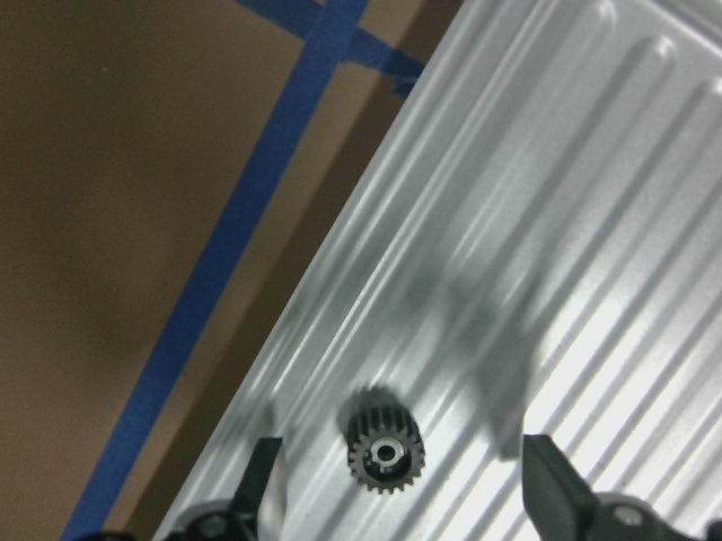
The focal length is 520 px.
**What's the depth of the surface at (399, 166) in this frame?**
From the viewpoint of this photo, the surface at (399, 166) is 141mm away.

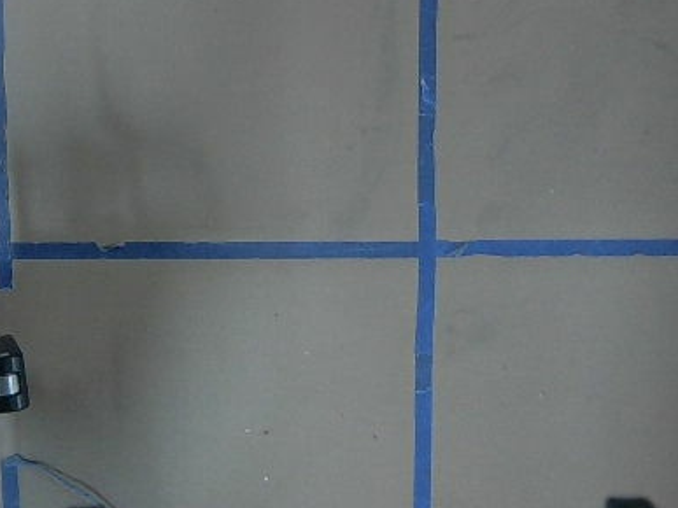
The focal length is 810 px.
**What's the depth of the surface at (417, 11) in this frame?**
From the viewpoint of this photo, the surface at (417, 11) is 452mm away.

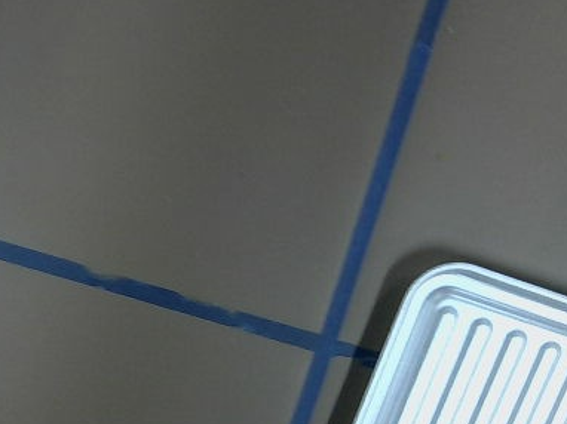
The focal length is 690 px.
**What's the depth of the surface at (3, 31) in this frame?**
From the viewpoint of this photo, the surface at (3, 31) is 339mm away.

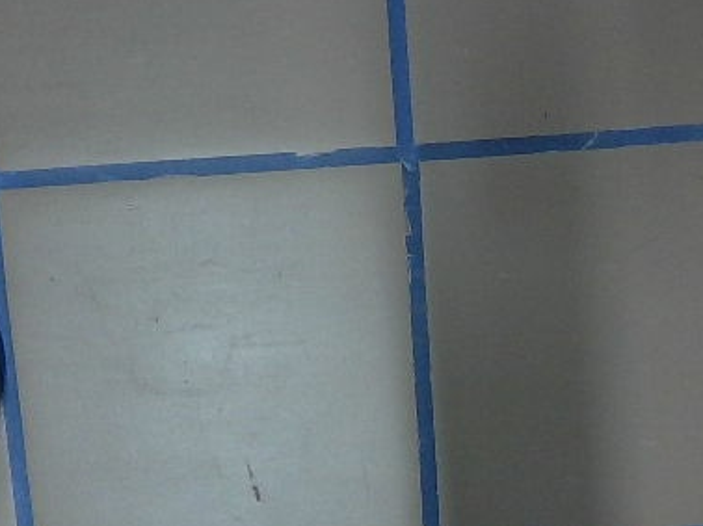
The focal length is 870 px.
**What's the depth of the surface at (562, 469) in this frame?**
From the viewpoint of this photo, the surface at (562, 469) is 533mm away.

